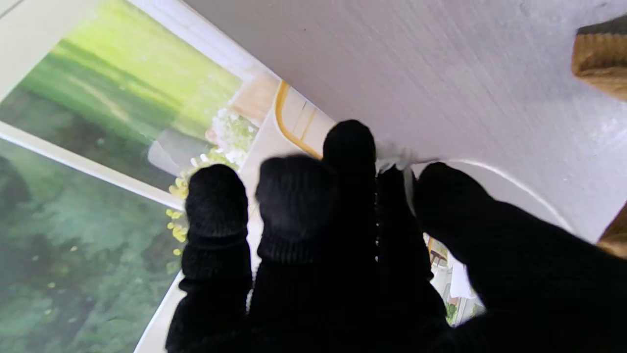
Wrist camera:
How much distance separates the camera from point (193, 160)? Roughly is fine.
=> 323 mm.
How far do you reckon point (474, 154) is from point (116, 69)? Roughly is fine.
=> 404 mm.
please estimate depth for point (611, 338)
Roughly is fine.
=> 44 mm.
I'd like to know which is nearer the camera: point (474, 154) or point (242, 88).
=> Point (474, 154).
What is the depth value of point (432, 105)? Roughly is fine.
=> 263 mm.
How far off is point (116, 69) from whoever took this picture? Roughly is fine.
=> 278 mm.
